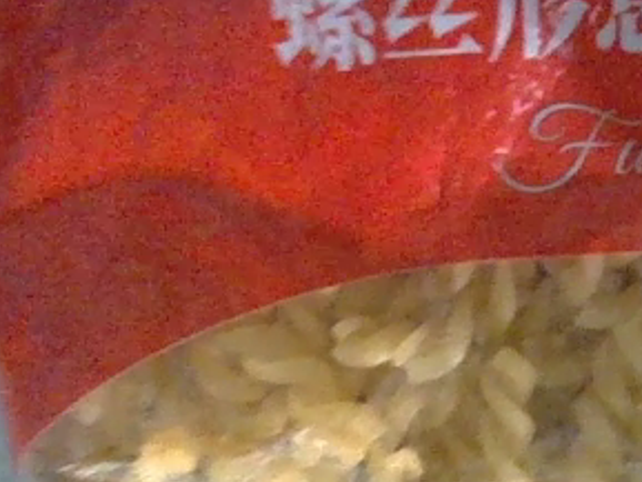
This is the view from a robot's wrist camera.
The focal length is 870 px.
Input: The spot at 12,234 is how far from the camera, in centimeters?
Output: 9.6 cm
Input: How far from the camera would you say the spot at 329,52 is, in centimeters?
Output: 8.7 cm
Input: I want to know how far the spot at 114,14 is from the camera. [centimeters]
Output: 9.1 cm
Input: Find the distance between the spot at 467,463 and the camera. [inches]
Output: 3.6 in
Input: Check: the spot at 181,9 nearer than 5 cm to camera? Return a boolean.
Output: false
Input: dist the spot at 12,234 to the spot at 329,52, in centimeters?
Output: 3.8 cm
